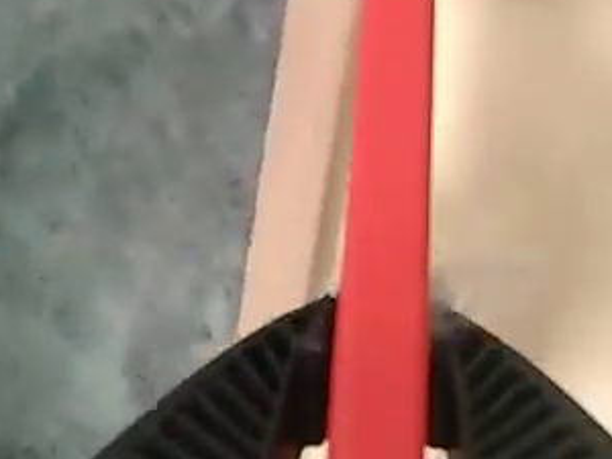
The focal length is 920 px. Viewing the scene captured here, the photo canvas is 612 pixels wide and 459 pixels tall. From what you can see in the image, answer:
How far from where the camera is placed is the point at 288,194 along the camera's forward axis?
0.506 feet

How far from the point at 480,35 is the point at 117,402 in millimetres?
95

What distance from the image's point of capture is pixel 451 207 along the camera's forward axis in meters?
0.15

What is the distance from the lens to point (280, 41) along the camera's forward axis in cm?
15.4

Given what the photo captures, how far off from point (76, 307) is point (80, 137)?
0.03 metres

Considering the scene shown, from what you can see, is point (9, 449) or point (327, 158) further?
point (9, 449)

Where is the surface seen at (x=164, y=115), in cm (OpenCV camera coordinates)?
(-2.4, -2.0, 16.2)

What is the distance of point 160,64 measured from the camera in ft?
0.52

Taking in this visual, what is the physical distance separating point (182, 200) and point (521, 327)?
0.206ft

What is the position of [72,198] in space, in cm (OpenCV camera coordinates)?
(-4.1, -0.6, 17.0)

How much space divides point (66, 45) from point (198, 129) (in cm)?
2.7

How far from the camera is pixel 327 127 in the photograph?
0.491 ft

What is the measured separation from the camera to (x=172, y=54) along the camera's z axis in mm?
159

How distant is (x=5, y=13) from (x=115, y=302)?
54 millimetres

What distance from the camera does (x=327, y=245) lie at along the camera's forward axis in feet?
0.52

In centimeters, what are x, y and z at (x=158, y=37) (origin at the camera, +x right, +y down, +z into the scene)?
(-2.5, -3.3, 15.9)

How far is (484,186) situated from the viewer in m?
0.15

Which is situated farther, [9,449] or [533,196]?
[9,449]

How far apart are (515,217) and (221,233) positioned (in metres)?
0.05

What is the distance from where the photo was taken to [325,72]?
148 mm
